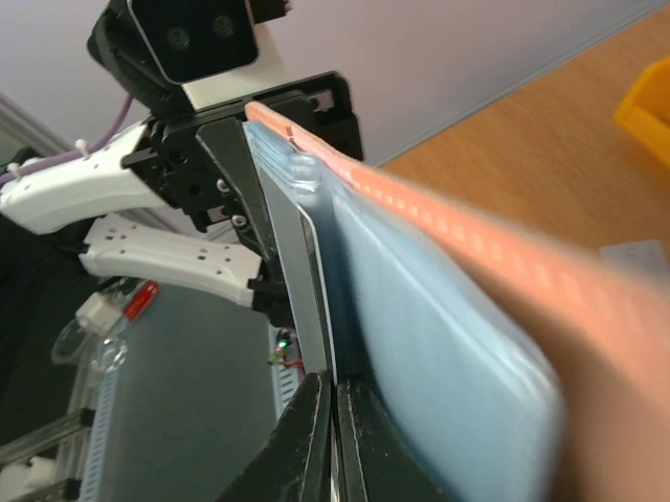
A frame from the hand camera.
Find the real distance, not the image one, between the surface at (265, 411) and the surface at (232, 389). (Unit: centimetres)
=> About 7.5 centimetres apart.
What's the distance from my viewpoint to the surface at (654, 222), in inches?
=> 17.5 inches from the camera.
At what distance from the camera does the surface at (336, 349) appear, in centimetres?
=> Maybe 9.9 centimetres.
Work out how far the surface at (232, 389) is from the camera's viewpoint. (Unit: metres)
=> Estimated at 0.605 metres.
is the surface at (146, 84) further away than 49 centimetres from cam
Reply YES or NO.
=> NO
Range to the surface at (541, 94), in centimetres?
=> Estimated at 62.5 centimetres.
